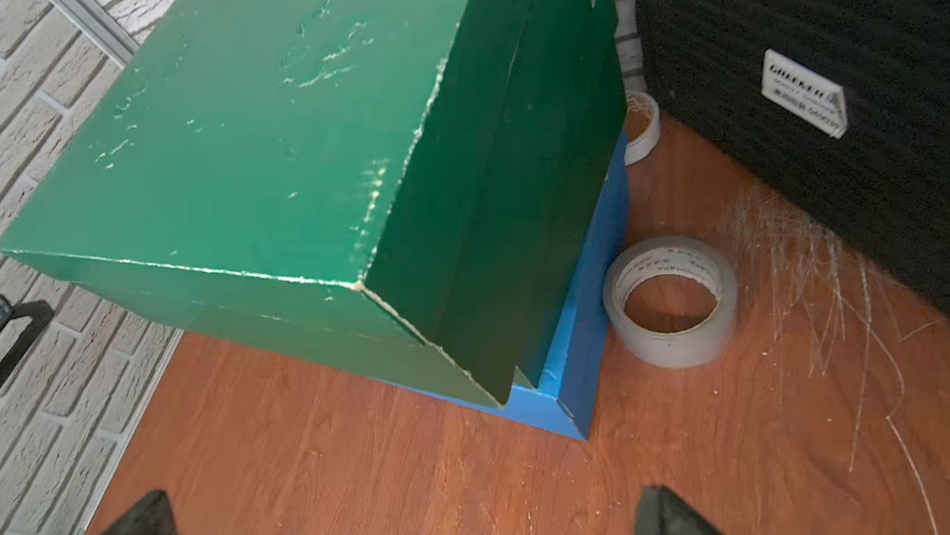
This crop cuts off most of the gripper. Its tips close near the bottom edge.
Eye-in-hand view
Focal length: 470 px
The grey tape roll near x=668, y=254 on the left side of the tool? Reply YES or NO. NO
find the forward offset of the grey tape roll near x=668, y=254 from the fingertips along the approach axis 31.1 cm
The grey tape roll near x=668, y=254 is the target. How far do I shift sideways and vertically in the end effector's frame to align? right by 22.6 cm, down by 9.8 cm
